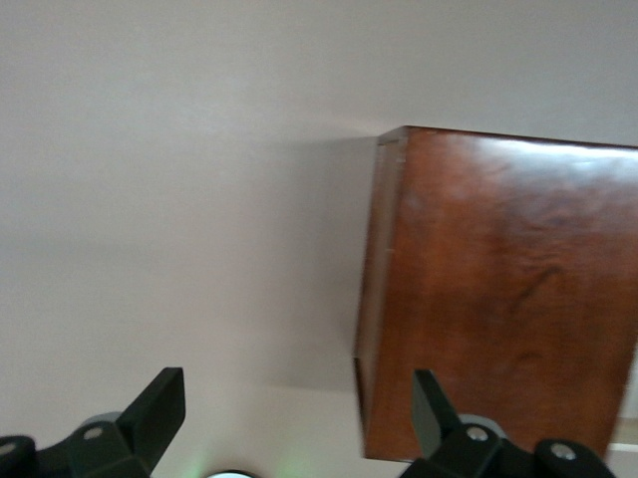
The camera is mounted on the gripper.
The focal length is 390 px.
To be level with the box at <497, 300>, the gripper must still advance 8.1 inches.
The box at <497, 300> is positioned to the gripper's right.
